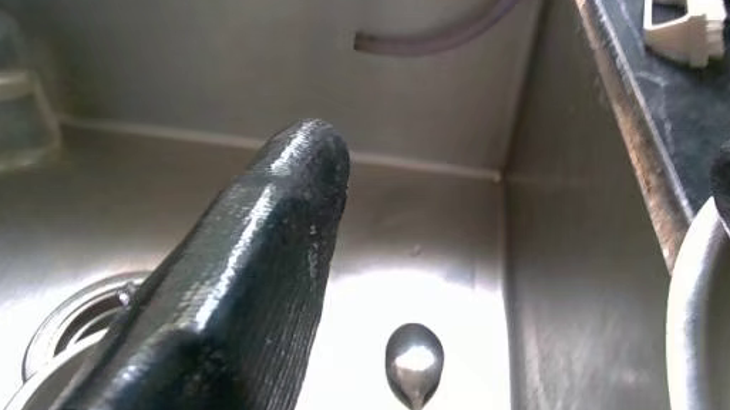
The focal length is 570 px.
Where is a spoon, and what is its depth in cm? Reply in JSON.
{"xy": [413, 346], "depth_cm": 39.7}
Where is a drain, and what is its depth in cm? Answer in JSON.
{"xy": [84, 315], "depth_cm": 39.5}
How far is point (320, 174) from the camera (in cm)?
8.7
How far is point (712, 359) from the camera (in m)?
0.100
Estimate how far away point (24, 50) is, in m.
0.451
